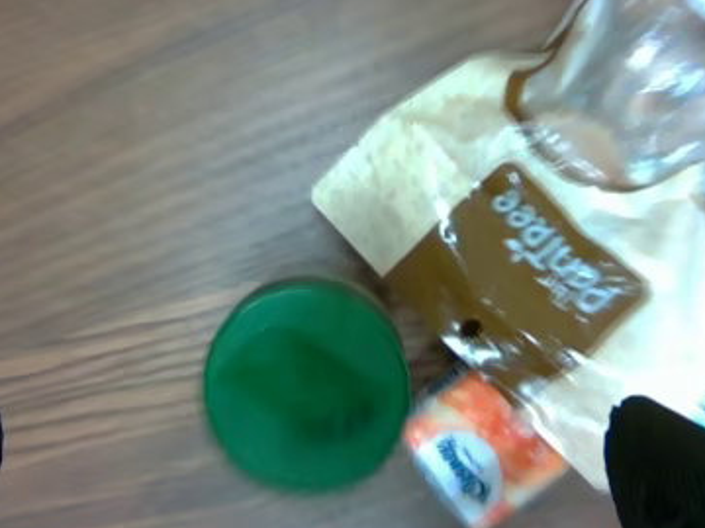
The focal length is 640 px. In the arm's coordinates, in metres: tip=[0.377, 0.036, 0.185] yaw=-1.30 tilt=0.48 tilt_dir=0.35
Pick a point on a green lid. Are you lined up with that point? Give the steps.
Green lid: pixel (304, 378)
Going straight down, the gripper lands at: (321, 321)
Offset right in the image ≈ -0.005 m
Offset up in the image ≈ -0.018 m
Image right, in the arm's axes = (cos(yaw), sin(yaw)) = (cos(-1.30), sin(-1.30)) = (0.267, -0.964)
Image up, in the arm's axes = (-sin(yaw), cos(yaw)) = (0.964, 0.267)
Move = offset right · image right + offset up · image up = -0.005 · (0.267, -0.964) + (-0.018) · (0.964, 0.267) = (-0.019, 0.000) m
Goal = tip + move = (0.377, 0.036) + (-0.019, 0.000) = (0.358, 0.036) m
Distance to move = √((-0.019)² + 0.000²) = 0.019 m
Lined up (within 0.02 m)? 0.019 < 0.02, so yes
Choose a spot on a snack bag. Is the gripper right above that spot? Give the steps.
Snack bag: pixel (578, 196)
Going straight down, the gripper lands at: (321, 321)
Offset right in the image ≈ 0.092 m
Offset up in the image ≈ 0.040 m
Image right, in the arm's axes = (cos(yaw), sin(yaw)) = (cos(-1.30), sin(-1.30)) = (0.267, -0.964)
Image up, in the arm's axes = (-sin(yaw), cos(yaw)) = (0.964, 0.267)
Move = offset right · image right + offset up · image up = 0.092 · (0.267, -0.964) + 0.040 · (0.964, 0.267) = (0.063, -0.078) m
Goal = tip + move = (0.377, 0.036) + (0.063, -0.078) = (0.440, -0.042) m
Distance to move = √(0.063² + (-0.078)²) = 0.100 m
Lined up (within 0.02 m)? 0.100 ≥ 0.02, so no
